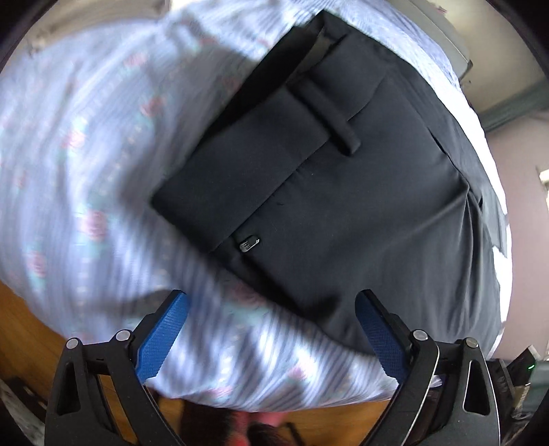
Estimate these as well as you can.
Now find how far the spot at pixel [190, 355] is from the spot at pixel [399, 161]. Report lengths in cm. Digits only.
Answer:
18.2
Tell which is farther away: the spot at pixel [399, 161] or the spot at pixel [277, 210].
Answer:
spot at pixel [399, 161]
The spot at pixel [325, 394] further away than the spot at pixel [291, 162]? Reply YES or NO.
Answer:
YES
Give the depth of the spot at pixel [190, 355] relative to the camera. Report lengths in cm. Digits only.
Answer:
9.7
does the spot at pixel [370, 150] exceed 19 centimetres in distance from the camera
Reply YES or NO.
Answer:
NO
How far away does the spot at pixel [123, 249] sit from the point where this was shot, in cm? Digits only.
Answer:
8.9
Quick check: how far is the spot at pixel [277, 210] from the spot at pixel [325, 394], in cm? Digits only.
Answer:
14.1
